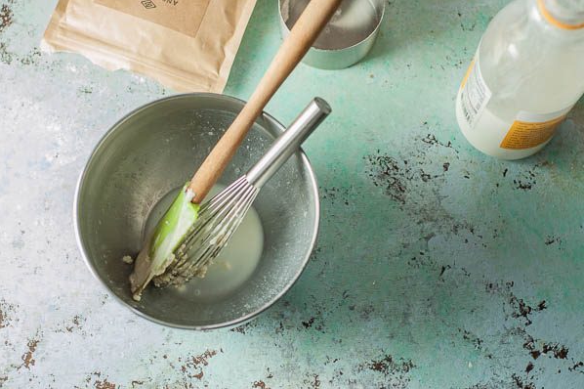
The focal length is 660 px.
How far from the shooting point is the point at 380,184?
0.86 metres

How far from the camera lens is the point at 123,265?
2.57 feet

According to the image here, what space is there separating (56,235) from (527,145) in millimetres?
604

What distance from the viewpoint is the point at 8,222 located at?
0.85m

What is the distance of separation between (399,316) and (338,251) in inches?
4.4

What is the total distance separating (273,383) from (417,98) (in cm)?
42

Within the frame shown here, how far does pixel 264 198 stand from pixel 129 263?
0.18 meters

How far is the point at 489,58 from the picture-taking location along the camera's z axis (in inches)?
29.6

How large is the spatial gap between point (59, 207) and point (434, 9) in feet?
1.88

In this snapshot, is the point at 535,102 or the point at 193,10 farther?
the point at 193,10

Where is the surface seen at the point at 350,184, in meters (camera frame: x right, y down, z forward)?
(0.08, -0.01, 0.86)

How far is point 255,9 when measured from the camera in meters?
0.91

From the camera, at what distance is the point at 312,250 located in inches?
28.0

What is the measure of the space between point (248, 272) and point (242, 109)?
0.23 metres

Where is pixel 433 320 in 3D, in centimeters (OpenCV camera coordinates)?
(18, 16, 82)

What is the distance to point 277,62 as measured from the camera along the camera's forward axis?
0.63 m

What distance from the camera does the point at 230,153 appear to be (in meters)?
0.70

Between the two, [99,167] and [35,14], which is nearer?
[99,167]

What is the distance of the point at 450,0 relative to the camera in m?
0.92

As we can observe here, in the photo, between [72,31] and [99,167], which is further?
[72,31]

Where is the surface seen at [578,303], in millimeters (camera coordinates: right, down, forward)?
(360, 137, 828)
